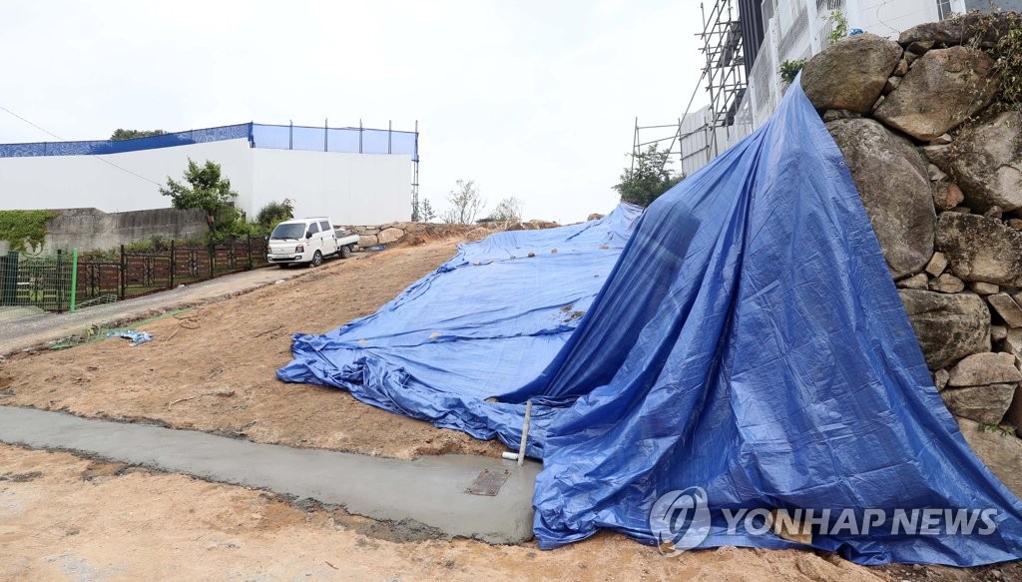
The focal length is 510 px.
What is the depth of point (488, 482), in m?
3.54
